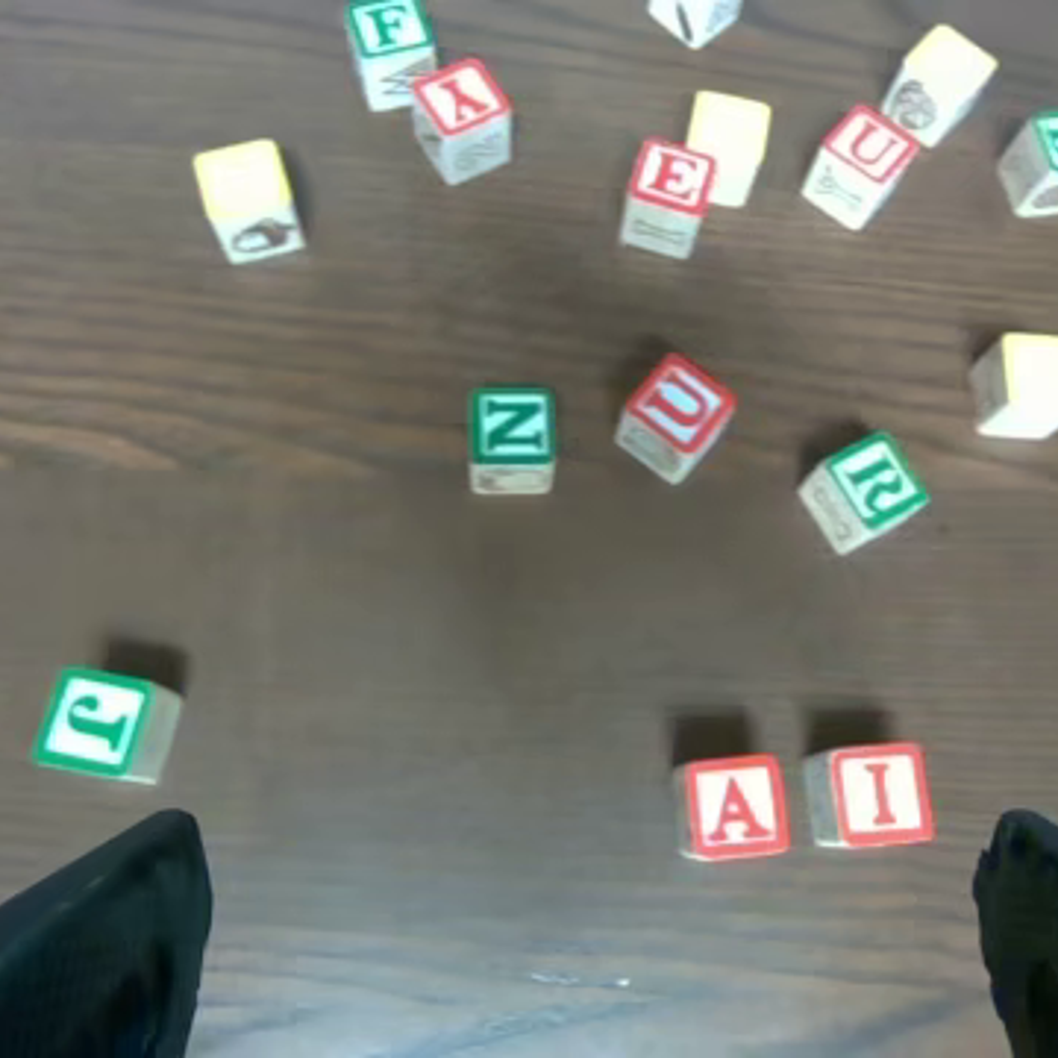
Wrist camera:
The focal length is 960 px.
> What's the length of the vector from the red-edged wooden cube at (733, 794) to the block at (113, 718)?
About 19.4 centimetres.
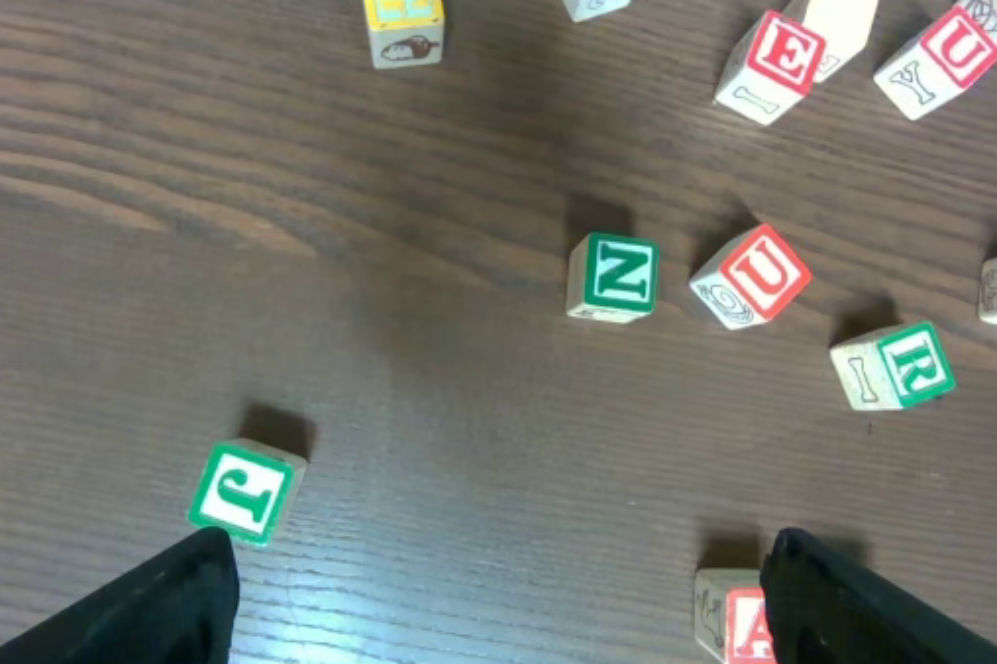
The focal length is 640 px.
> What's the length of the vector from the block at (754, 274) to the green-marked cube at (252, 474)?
About 20.7 centimetres.
